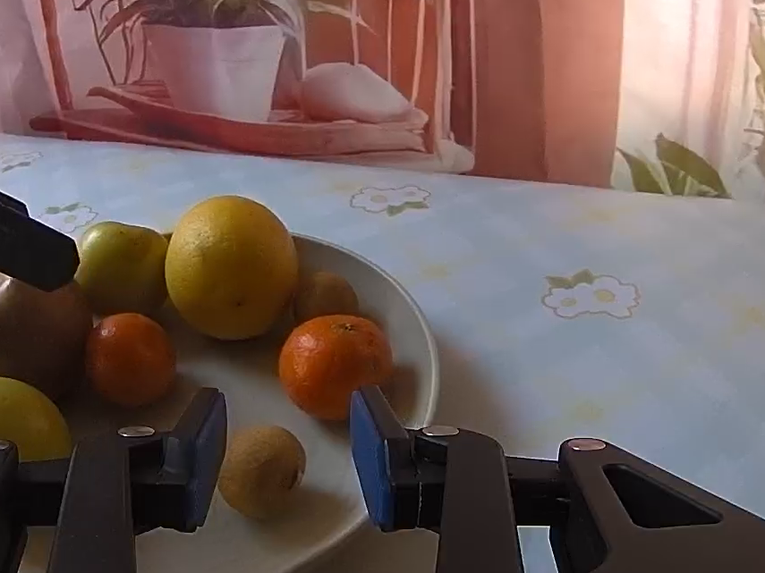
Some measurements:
- Suppose the frame gets spun around a half turn. Would the small yellow-brown fruit near [261, 470] then be to the right or left of the red apple near [4, 332]?
A. right
B. left
- B
- If the aim is to nudge the small yellow-brown fruit near [261, 470] so it ends up further from the red apple near [4, 332], should the gripper contact the small yellow-brown fruit near [261, 470] on its right or left side from the camera's perspective?
A. right
B. left
- B
- Calling sorted(objects, key=lambda o: o.y) on pixel coordinates with y pointing down, which is last, the red apple near [4, 332] or the small yellow-brown fruit near [261, 470]?
A. the red apple
B. the small yellow-brown fruit
- B
